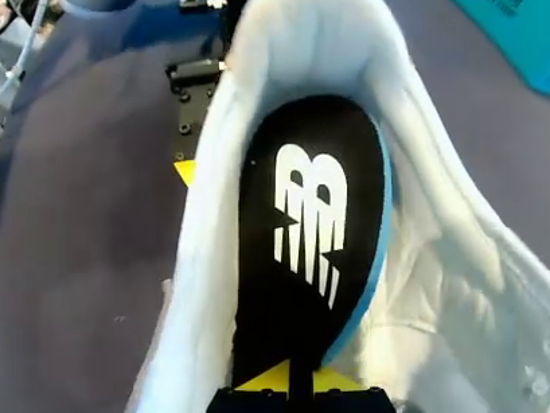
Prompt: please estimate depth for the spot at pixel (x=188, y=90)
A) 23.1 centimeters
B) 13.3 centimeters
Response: B

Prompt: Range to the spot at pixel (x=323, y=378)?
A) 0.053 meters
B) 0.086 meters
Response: B

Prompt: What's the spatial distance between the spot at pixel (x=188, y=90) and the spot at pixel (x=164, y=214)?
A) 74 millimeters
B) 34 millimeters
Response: A

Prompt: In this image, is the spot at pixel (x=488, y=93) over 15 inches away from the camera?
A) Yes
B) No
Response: B

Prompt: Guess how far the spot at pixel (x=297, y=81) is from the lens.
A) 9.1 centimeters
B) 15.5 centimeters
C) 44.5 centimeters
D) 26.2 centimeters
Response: A

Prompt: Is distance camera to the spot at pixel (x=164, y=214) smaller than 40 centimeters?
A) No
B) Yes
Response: B

